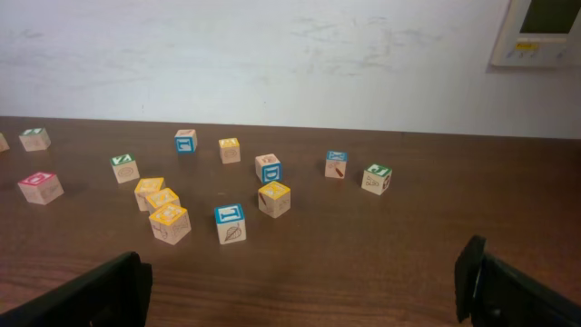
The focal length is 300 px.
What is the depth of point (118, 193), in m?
0.413
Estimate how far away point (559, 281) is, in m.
0.294
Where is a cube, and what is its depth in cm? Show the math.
Position in the image: (41, 187)
Endpoints: (34, 175), (49, 203)
Span in pixels = sqrt((49 - 34)**2 + (203 - 175)**2) = 32 px
True span ~ 4.2 cm
Distance from the camera = focal length * true span / span in pixels = 300 * 4.2 / 32 = 39.4 cm
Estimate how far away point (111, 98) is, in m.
0.622
